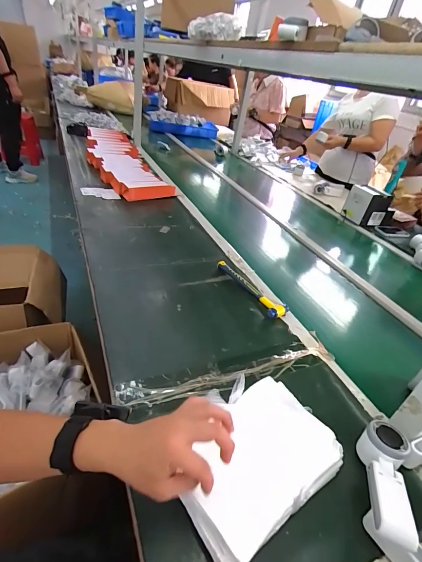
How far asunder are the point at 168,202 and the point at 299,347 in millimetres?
830

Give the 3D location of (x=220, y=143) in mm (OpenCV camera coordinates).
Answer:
(76, -1045, 2348)

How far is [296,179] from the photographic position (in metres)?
1.941

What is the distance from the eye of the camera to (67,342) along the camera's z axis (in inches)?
40.34

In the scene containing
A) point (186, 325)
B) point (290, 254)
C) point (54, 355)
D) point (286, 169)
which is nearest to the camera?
point (186, 325)

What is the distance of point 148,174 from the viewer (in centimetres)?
129.5

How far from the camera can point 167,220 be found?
109.0cm

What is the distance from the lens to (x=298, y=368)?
603mm

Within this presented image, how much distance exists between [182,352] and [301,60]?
654 mm

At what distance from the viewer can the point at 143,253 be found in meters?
0.887

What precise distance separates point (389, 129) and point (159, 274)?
1562 mm

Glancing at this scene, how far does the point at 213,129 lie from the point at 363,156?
1.145 metres

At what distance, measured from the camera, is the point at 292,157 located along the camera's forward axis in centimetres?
210.0

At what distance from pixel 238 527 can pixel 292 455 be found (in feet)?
0.395

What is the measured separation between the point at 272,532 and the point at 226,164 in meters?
2.146

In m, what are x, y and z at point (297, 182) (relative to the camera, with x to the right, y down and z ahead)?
(0.533, -0.602, 1.896)

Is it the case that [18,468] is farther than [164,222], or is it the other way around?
[164,222]

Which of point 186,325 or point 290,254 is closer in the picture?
point 186,325

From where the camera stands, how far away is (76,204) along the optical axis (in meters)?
1.091

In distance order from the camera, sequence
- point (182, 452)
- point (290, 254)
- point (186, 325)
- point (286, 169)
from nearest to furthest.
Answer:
point (182, 452) < point (186, 325) < point (286, 169) < point (290, 254)

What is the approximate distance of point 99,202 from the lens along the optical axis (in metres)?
1.142

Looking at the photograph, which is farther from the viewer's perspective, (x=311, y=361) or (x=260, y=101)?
(x=260, y=101)

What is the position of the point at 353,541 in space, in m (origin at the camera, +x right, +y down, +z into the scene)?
(0.181, 0.332, 0.393)
